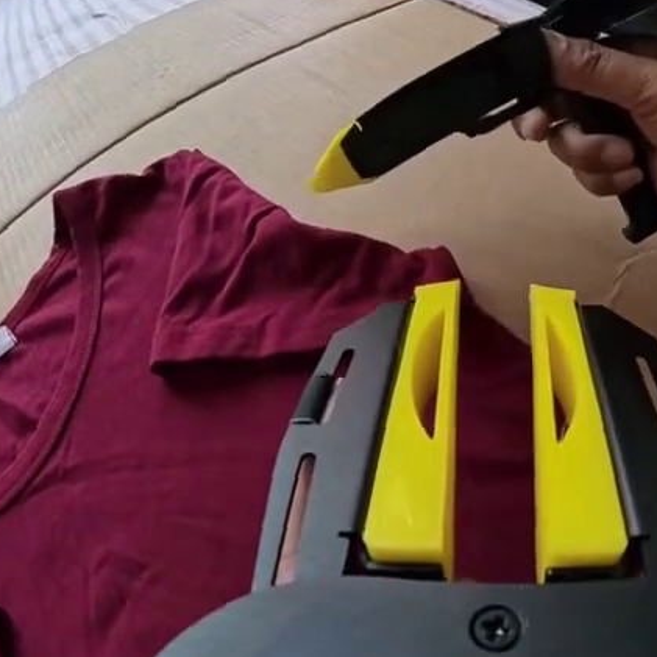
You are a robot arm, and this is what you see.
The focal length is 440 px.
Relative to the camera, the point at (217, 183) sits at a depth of 53.9 centimetres.
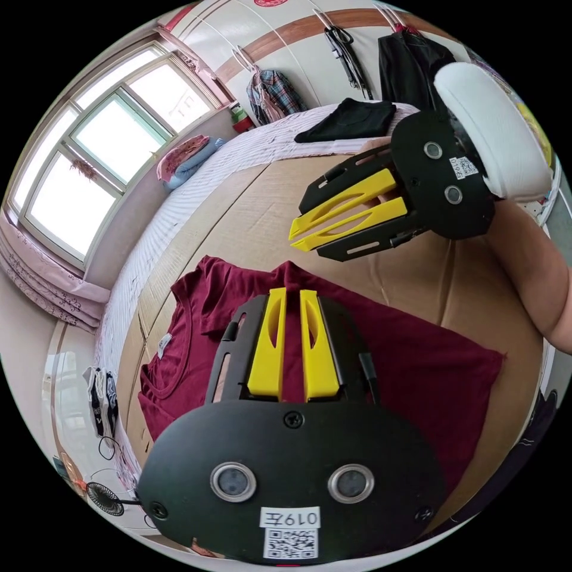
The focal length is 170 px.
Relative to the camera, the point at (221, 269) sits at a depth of 51.0 centimetres.
